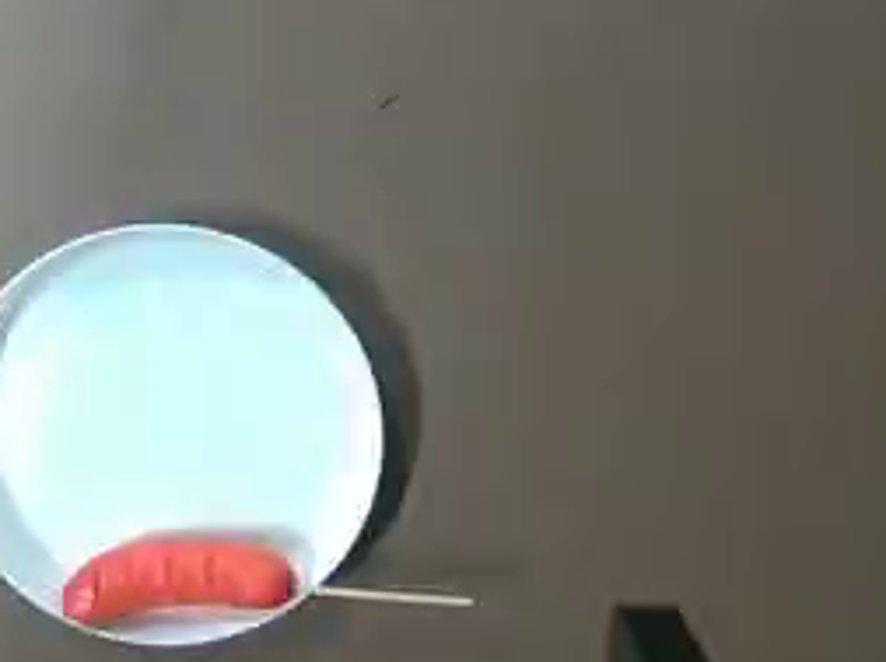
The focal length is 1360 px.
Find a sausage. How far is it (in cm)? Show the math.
Pixel: (166, 572)
Opposite edges: (65, 587), (291, 564)
Apparent size = √((291 - 65)² + (587 - 564)²) = 227 px
Physical size ≈ 9.6 cm
Depth = focal length · physical size / apparent size = 1360 · 9.6 / 227 = 57.5 cm
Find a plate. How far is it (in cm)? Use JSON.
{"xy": [159, 380], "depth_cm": 57.9}
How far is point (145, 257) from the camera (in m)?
0.571
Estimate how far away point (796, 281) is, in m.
0.574
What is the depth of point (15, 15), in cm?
56.3
